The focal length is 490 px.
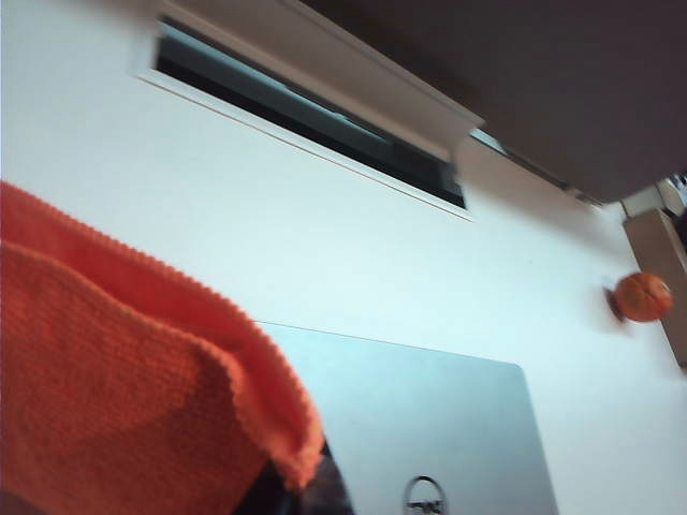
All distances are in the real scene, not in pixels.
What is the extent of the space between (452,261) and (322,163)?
178 millimetres

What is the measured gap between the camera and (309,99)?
48.1 cm

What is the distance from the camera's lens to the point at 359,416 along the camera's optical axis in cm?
32.5

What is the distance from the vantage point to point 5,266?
15.7 cm

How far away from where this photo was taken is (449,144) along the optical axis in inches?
24.12

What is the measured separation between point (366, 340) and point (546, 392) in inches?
10.93

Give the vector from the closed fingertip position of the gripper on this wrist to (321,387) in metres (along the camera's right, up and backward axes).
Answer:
(-0.011, -0.046, -0.220)

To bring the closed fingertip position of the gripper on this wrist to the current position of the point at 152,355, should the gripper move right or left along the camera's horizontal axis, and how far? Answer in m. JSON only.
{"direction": "left", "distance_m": 0.051}

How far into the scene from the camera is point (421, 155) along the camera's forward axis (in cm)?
57.6

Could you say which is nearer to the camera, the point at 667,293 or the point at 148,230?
the point at 148,230

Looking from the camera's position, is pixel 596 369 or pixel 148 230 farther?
pixel 596 369

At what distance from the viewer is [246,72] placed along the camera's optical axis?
1.425 feet

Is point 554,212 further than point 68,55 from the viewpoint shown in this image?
Yes

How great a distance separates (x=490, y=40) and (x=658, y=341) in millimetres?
609

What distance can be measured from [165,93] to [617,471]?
1.977 feet

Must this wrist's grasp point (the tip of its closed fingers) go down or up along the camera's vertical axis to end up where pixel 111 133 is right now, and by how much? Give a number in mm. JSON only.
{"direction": "up", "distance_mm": 120}

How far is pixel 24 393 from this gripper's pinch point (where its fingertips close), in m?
0.11

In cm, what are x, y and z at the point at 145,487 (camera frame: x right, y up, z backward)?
(-6.1, -6.8, -14.5)

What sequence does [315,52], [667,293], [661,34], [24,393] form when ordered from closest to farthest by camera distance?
[24,393] < [315,52] < [661,34] < [667,293]

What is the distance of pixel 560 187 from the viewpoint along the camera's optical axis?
0.83 metres

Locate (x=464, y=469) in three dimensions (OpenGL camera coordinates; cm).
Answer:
(8.4, -15.9, -36.9)

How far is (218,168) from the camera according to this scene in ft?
1.20

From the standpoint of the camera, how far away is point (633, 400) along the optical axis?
0.67 metres

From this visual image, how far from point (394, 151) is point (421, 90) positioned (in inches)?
2.81

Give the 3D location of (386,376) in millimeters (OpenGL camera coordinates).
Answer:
(25, -86, -357)

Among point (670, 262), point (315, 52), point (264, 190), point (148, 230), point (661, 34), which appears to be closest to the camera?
point (148, 230)

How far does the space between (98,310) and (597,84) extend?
2.015 feet
